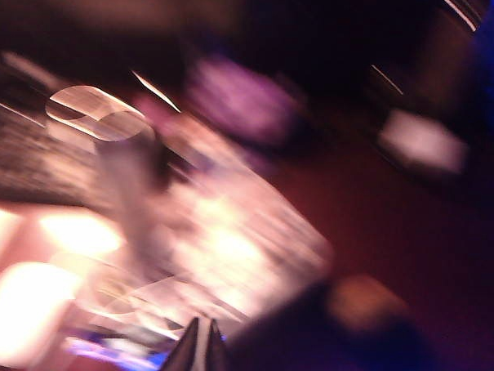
Q1. How much farther forward along the approach axis is the pale translucent box at [225, 249] than the fingertips?
A1. Roughly 9.5 in.

